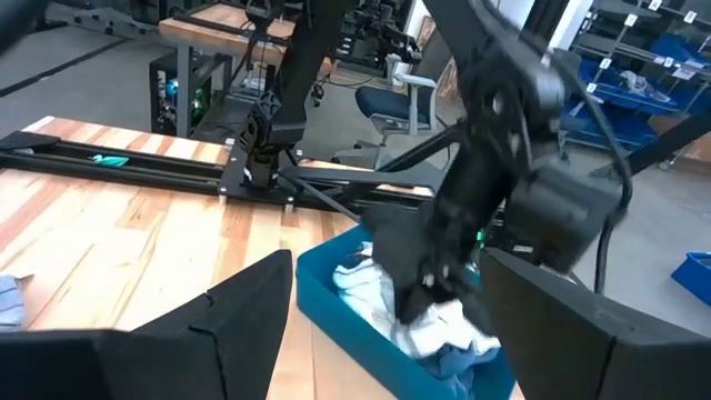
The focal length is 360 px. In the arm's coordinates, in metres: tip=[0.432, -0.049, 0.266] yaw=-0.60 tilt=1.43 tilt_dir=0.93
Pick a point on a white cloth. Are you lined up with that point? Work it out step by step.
White cloth: at (440, 328)
Spot straight below the gripper: below the image
Gap right in the image ≈ 0.124 m
Gap up in the image ≈ 0.179 m
Image right, in the arm's axes = (cos(yaw), sin(yaw)) = (cos(-0.60), sin(-0.60)) = (0.825, -0.565)
Image up, in the arm's axes = (-sin(yaw), cos(yaw)) = (0.565, 0.825)
Move = gap right * image right + gap up * image up = 0.124 * (0.825, -0.565) + 0.179 * (0.565, 0.825) = (0.203, 0.078) m
Target = tip + move = (0.432, -0.049) + (0.203, 0.078) = (0.635, 0.029) m
Distance to move = sqrt(0.203^2 + 0.078^2) = 0.217 m
Lined up (within 0.02 m)? 0.217 >= 0.02, so no
